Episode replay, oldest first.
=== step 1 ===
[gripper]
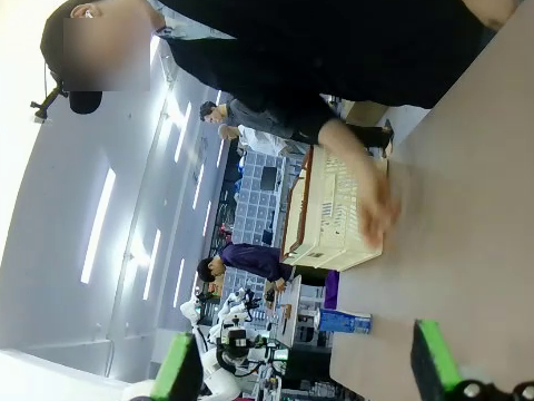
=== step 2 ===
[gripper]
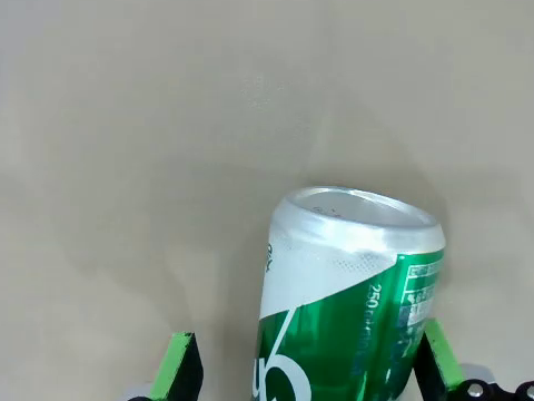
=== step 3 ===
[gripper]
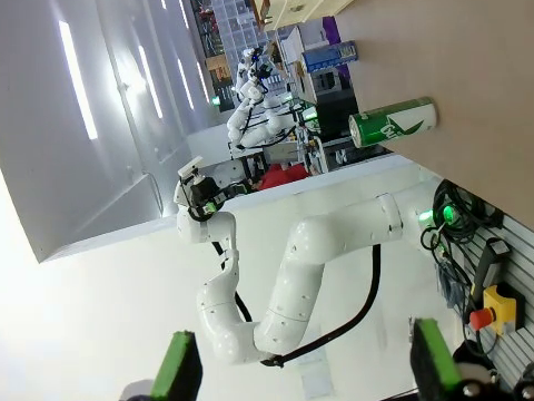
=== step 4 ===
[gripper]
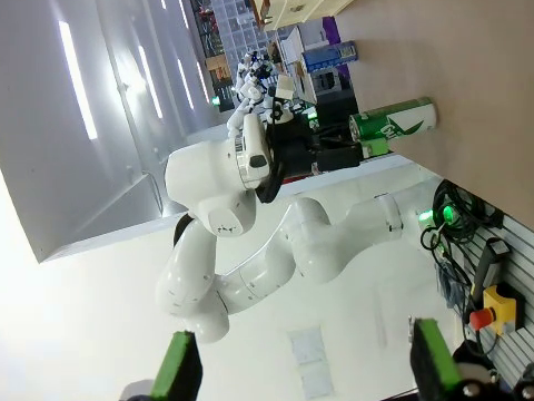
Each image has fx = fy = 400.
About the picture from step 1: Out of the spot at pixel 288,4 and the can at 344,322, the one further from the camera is the can at 344,322.
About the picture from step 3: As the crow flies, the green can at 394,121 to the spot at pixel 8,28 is 2.50 metres.
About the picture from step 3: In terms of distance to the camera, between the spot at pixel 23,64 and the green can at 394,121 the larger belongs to the spot at pixel 23,64.
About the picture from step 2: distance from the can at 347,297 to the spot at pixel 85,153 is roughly 0.12 metres
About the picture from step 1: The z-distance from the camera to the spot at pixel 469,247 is 0.54 metres.
